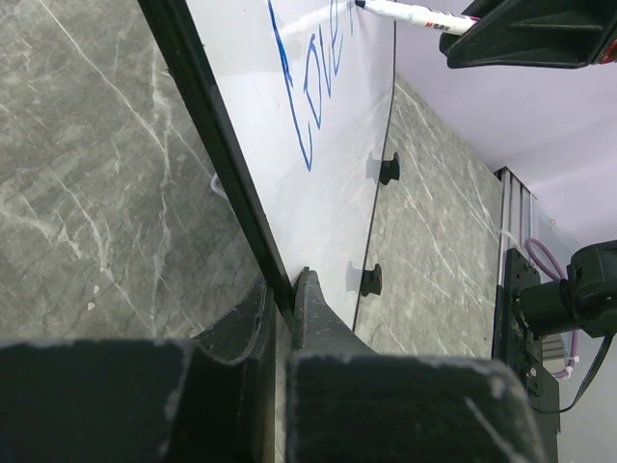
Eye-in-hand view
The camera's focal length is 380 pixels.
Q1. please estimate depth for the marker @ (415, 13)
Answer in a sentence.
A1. The camera is 20.4 centimeters from the marker @ (415, 13).

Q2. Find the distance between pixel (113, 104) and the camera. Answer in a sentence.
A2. It's 28.2 centimeters away.

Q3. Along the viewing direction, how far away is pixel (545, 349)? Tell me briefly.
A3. Estimated at 48.8 centimeters.

